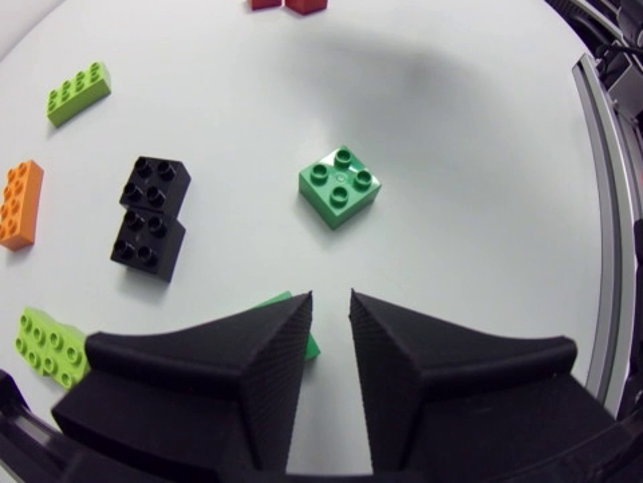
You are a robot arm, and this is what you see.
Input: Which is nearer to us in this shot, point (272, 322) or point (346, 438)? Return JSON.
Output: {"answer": "point (272, 322)"}
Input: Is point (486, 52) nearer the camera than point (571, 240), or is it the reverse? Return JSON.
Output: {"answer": "point (571, 240)"}
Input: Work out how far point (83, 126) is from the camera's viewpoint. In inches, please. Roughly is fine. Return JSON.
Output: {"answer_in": 7}
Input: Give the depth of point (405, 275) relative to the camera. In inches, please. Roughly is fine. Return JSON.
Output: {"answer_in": 6}
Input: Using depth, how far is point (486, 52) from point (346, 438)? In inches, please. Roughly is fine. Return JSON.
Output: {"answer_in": 14}
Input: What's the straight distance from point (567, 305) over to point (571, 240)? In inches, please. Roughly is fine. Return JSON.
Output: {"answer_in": 2}
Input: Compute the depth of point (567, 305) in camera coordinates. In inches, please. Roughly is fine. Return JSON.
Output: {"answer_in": 6}
